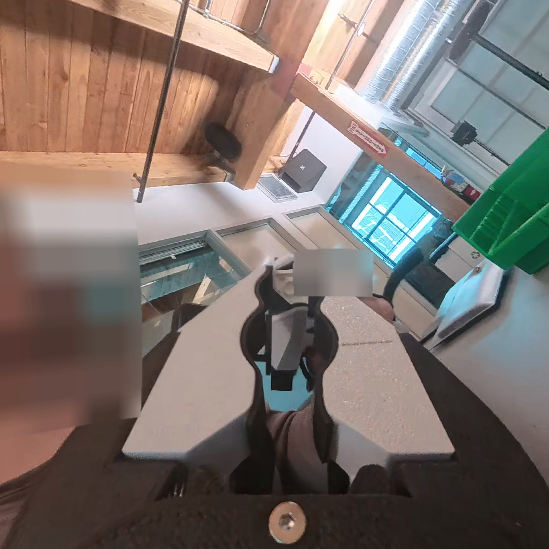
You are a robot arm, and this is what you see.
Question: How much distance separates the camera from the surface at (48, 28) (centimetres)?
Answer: Its depth is about 218.3 centimetres.

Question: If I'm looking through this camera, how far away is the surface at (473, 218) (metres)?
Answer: The surface at (473, 218) sits about 0.430 metres away.

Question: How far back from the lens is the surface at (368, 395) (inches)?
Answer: About 2.8 inches from the camera.

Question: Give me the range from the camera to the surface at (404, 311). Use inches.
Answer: 149.3 inches from the camera.

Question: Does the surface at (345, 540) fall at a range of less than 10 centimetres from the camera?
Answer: Yep.

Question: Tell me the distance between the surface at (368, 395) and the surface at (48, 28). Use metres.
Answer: Estimated: 2.938 metres.

